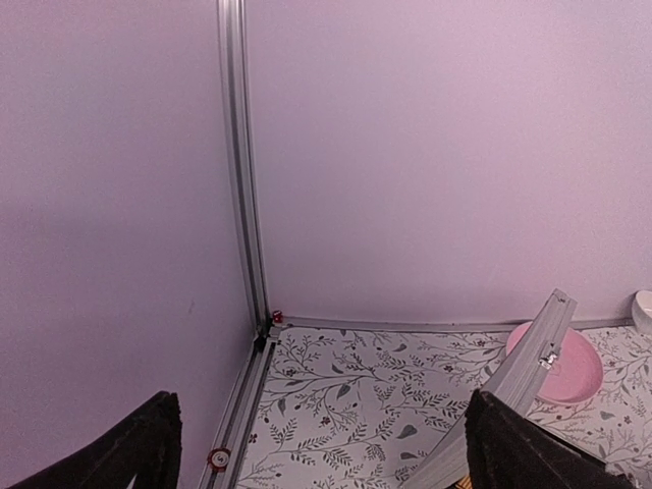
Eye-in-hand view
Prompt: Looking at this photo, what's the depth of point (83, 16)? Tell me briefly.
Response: From where the picture was taken, point (83, 16) is about 176 mm away.

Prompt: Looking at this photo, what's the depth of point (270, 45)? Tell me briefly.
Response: From where the picture was taken, point (270, 45) is about 438 mm away.

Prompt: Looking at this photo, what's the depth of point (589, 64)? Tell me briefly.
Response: From where the picture was taken, point (589, 64) is about 381 mm away.

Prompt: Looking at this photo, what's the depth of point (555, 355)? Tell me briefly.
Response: From where the picture was taken, point (555, 355) is about 241 mm away.

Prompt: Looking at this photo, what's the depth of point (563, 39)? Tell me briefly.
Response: From where the picture was taken, point (563, 39) is about 372 mm away.

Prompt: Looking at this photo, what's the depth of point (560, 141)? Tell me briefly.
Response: From where the picture was taken, point (560, 141) is about 447 mm away.

